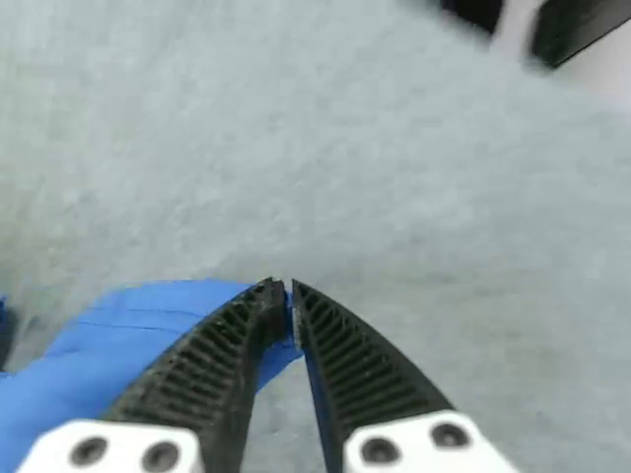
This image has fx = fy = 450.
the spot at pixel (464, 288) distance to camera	28 cm
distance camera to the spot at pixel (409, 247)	28 cm
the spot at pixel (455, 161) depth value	29 cm
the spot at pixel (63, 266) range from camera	25 cm
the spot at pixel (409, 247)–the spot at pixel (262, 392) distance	12 cm
